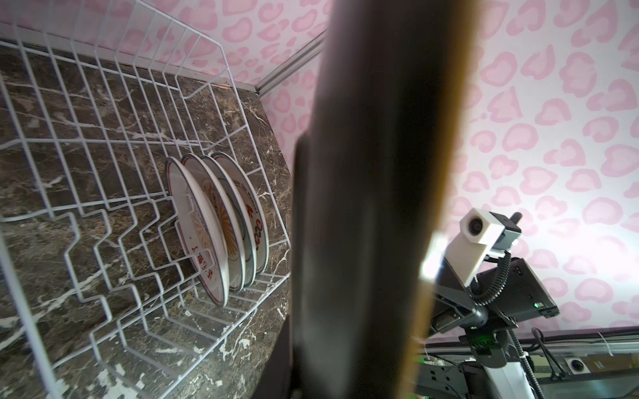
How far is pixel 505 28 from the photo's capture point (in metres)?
0.536

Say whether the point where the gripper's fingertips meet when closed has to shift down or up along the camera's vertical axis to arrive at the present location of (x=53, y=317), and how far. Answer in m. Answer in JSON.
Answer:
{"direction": "down", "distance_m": 0.070}

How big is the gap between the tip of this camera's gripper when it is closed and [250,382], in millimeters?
434

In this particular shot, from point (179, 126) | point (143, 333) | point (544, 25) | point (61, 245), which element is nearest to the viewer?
point (61, 245)

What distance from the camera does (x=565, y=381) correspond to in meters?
0.550

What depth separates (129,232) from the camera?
12.78 inches

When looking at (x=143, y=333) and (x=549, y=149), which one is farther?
(x=549, y=149)

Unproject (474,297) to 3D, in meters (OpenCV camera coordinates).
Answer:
(0.217, 0.122, 0.298)

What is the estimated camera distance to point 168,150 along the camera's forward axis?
0.412 meters

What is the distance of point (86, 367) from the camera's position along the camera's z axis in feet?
0.826

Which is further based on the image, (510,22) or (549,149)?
(549,149)

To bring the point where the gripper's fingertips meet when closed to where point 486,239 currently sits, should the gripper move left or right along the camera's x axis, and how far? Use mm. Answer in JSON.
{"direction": "right", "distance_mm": 201}

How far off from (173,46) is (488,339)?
73.1 cm

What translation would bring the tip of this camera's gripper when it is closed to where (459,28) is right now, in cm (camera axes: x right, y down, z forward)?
(3.2, -8.5, -4.7)

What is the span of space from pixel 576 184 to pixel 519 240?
18.1cm

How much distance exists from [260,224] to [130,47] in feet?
1.304

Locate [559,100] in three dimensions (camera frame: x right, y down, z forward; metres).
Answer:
(0.598, -0.221, 0.538)

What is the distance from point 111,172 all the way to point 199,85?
0.298 meters

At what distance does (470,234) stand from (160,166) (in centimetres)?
47.8

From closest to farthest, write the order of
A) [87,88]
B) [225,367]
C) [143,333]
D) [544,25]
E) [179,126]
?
1. [143,333]
2. [87,88]
3. [225,367]
4. [179,126]
5. [544,25]

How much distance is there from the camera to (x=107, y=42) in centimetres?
37.0

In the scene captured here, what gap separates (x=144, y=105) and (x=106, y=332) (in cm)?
33.9

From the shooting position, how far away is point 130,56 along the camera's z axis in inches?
16.14

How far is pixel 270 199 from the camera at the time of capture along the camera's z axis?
24.89 inches

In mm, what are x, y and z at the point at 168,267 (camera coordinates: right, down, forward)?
(-226, 101, 354)

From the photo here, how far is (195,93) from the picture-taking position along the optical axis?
19.99 inches

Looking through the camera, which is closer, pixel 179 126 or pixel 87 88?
pixel 87 88
